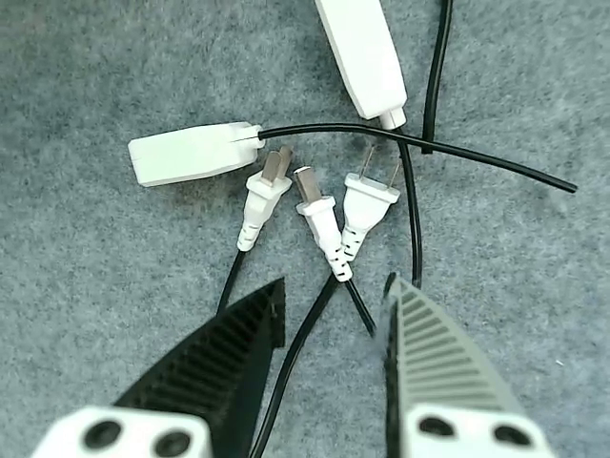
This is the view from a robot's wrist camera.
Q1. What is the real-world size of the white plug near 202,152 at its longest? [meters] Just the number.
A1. 0.054

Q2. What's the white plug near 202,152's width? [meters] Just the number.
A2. 0.019

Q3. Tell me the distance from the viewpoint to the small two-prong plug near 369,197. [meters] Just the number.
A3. 0.181

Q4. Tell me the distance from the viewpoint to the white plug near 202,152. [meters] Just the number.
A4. 0.172

